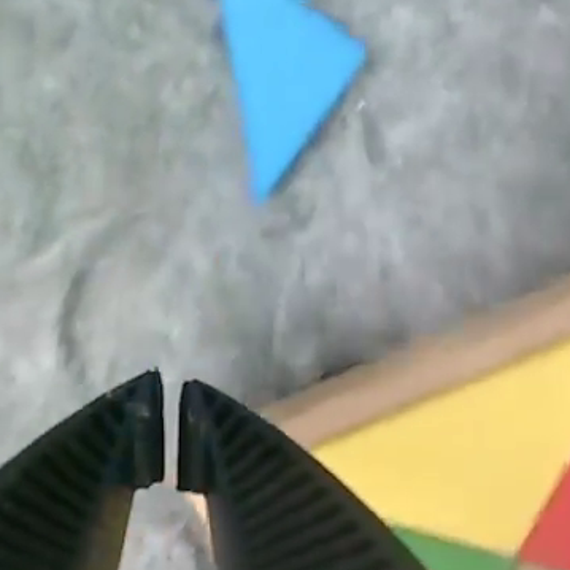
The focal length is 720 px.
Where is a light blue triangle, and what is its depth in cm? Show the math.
Pixel: (285, 57)
Edges: (234, 72), (364, 49)
Apparent size = √((364 - 234)² + (72 - 49)²) = 132 px
True size ≈ 2.5 cm
Distance = focal length × true size / apparent size = 720 × 2.5 / 132 = 13.6 cm
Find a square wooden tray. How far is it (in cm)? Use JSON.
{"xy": [419, 354], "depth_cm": 16.1}
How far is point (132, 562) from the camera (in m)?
0.18
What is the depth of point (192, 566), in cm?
17.9
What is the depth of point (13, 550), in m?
0.09
